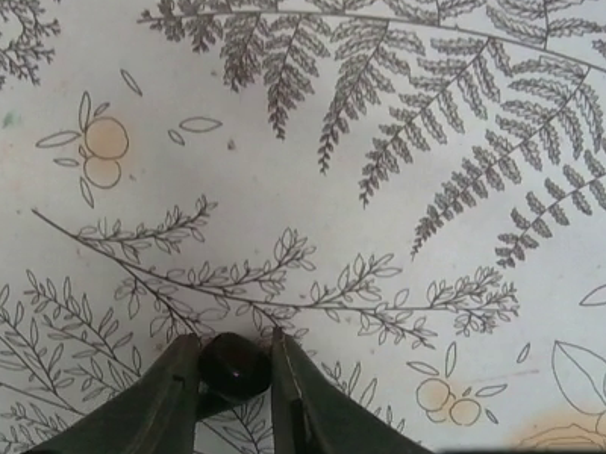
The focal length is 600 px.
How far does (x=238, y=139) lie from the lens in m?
0.14

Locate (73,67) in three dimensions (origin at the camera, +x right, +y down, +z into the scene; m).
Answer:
(-0.052, -0.036, 0.132)

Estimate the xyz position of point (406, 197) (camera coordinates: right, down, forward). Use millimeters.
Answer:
(24, -7, 146)

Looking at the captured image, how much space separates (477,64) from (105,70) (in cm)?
8.4

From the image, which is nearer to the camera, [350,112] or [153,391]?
[153,391]

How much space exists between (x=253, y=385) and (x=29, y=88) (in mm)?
88

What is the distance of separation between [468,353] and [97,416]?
102mm

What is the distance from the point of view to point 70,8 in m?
0.13

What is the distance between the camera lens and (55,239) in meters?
0.14

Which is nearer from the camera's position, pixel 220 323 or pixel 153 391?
pixel 153 391

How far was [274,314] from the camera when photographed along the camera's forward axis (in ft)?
0.49

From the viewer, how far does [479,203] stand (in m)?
0.15

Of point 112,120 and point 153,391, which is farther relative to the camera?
point 112,120

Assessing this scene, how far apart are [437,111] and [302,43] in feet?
0.11

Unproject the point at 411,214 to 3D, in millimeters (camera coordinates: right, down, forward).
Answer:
(26, -3, 147)

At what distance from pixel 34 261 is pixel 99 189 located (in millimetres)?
25

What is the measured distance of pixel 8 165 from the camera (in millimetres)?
135

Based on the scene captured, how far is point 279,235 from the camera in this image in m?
0.14

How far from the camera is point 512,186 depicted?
0.15 m

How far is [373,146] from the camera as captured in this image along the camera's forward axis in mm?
143

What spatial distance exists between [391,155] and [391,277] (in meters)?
0.03
